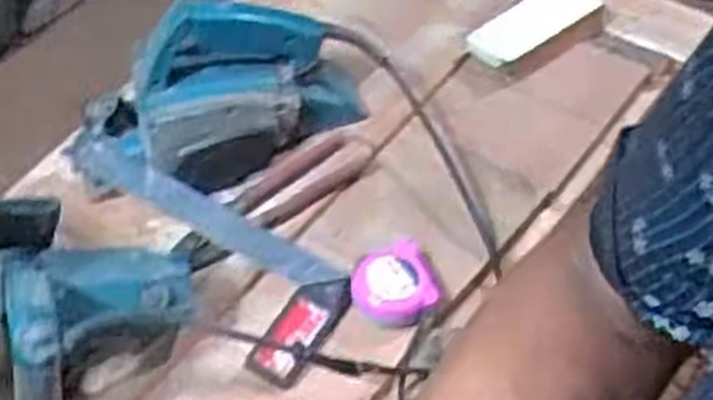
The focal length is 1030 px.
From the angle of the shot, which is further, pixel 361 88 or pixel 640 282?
pixel 361 88

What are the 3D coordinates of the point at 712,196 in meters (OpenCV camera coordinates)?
(0.121, -0.001, 0.350)

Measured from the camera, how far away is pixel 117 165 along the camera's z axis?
0.960 m

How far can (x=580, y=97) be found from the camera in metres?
1.048

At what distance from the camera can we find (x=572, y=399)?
44.8 cm

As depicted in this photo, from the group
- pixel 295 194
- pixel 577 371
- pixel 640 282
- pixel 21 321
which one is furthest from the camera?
pixel 295 194

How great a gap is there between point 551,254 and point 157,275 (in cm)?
42.8

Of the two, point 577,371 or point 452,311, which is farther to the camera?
point 452,311

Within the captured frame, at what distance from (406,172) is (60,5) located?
191.6 centimetres

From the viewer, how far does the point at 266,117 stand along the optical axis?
96.7cm

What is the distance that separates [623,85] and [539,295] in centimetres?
63.0

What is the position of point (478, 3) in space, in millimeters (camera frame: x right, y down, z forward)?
(134, -215, 1139)

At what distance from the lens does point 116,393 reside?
2.738 feet

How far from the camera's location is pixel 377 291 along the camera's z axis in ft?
2.781

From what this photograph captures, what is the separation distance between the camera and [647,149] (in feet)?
1.307

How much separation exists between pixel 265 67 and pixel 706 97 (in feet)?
2.195

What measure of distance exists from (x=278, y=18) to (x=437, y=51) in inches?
8.03

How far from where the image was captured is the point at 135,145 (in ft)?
3.149

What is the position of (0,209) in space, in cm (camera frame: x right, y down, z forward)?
(-24.2, 0.7, 70.0)

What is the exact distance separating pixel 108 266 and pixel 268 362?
0.150 meters

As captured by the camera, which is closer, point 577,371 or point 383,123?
point 577,371

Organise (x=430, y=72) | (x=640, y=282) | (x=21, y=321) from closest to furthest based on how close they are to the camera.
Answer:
(x=640, y=282) < (x=21, y=321) < (x=430, y=72)

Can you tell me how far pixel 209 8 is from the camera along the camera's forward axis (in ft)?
3.008
